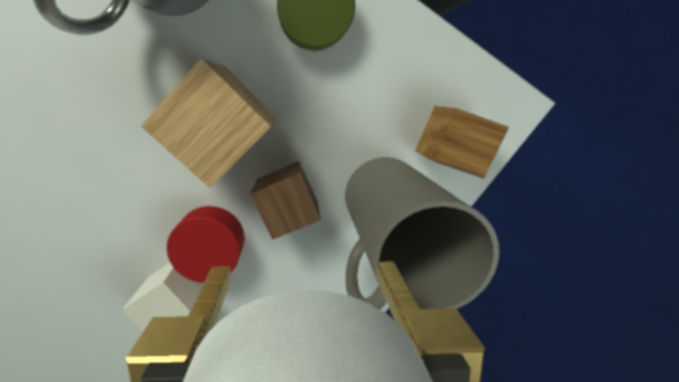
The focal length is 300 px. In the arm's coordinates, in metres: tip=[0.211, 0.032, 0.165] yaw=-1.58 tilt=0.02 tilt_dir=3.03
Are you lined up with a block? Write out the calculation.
Block: at (285, 200)
Spot straight below the gripper: (301, 205)
Offset right in the picture ≈ -0.013 m
Offset up in the picture ≈ 0.005 m
Picture right, in the arm's axes = (cos(yaw), sin(yaw)) = (cos(-1.58), sin(-1.58)) = (-0.009, -1.000)
Picture up, in the arm's axes = (-sin(yaw), cos(yaw)) = (1.000, -0.009)
Move = offset right * picture right + offset up * picture up = -0.013 * (-0.009, -1.000) + 0.005 * (1.000, -0.009) = (0.005, 0.013) m
Target = tip + move = (0.211, 0.032) + (0.005, 0.013) = (0.216, 0.045) m
Length of the move = sqrt(0.005^2 + 0.013^2) = 0.014 m
Lined up (within 0.02 m)? 0.014 < 0.02, so yes
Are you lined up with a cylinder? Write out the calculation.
Cylinder: at (205, 242)
Spot straight below the gripper: (301, 205)
Offset right in the picture ≈ -0.083 m
Offset up in the picture ≈ -0.038 m
Picture right, in the arm's axes = (cos(yaw), sin(yaw)) = (cos(-1.58), sin(-1.58)) = (-0.009, -1.000)
Picture up, in the arm's axes = (-sin(yaw), cos(yaw)) = (1.000, -0.009)
Move = offset right * picture right + offset up * picture up = -0.083 * (-0.009, -1.000) + (-0.038) * (1.000, -0.009) = (-0.037, 0.083) m
Target = tip + move = (0.211, 0.032) + (-0.037, 0.083) = (0.174, 0.115) m
Length of the move = sqrt((-0.037)^2 + 0.083^2) = 0.091 m
Lined up (within 0.02 m)? 0.091 >= 0.02, so no
